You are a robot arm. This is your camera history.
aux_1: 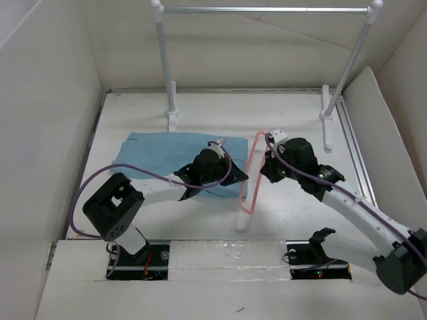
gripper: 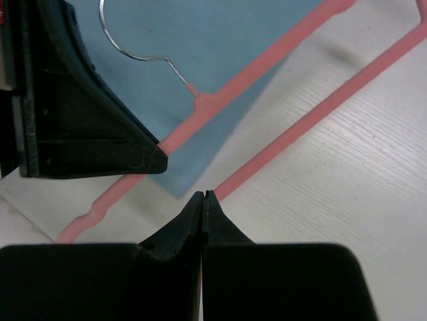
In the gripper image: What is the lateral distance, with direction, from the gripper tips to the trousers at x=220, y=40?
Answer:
That's 1.2 centimetres right.
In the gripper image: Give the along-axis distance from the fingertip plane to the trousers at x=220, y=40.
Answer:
That'd be 20.6 centimetres.
